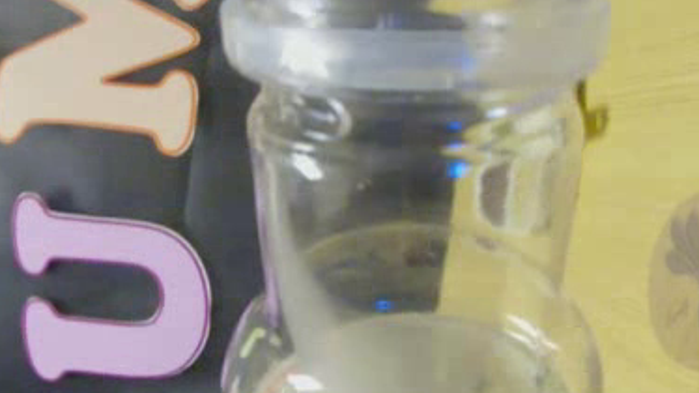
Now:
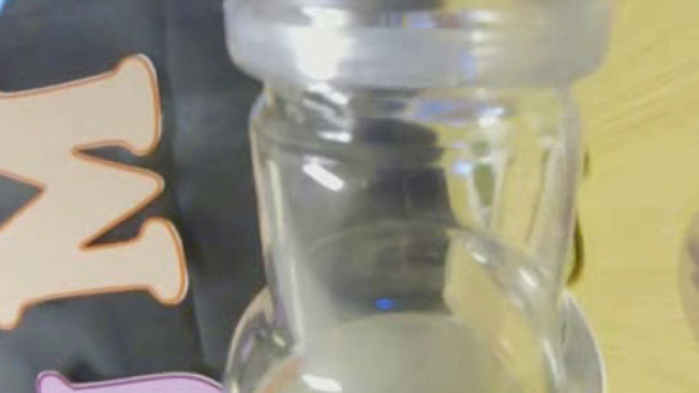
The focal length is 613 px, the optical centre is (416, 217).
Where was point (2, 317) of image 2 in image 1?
[4, 131]
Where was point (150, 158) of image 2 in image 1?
[194, 14]
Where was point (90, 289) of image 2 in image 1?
[97, 122]
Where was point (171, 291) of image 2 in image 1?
[173, 142]
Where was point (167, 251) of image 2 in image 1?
[181, 104]
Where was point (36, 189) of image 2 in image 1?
[76, 18]
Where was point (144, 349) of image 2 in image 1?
[130, 191]
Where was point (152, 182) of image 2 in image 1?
[188, 36]
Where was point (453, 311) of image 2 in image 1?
moved
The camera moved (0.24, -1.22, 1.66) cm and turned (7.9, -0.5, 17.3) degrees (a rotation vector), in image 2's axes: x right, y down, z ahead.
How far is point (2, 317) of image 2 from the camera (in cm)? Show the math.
In image 1: (4, 131)
Lens distortion: too large to triangulate
Depth by eye ≈ 72.2 cm
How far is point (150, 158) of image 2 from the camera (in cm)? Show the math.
In image 1: (194, 14)
Lens distortion: too large to triangulate
Depth by eye ≈ 75.9 cm
